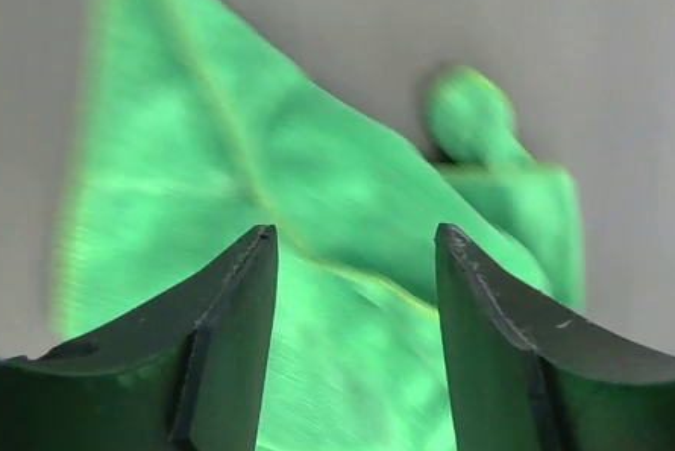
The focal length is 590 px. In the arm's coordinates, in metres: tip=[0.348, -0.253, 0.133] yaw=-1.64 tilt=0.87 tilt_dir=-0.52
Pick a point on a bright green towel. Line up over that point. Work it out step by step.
Bright green towel: pixel (213, 140)
Where the gripper would land: (244, 187)
Error right in the image ≈ -0.010 m
Error up in the image ≈ 0.019 m
Image right, in the arm's axes = (cos(yaw), sin(yaw)) = (cos(-1.64), sin(-1.64)) = (-0.069, -0.998)
Image up, in the arm's axes = (-sin(yaw), cos(yaw)) = (0.998, -0.069)
Move = error right × image right + error up × image up = -0.010 × (-0.069, -0.998) + 0.019 × (0.998, -0.069) = (0.020, 0.009) m
New position = tip + move = (0.348, -0.253) + (0.020, 0.009) = (0.368, -0.244) m
Distance to move = √(0.020² + 0.009²) = 0.022 m
Lined up before the move (within 0.02 m)? 0.022 ≥ 0.02, so no
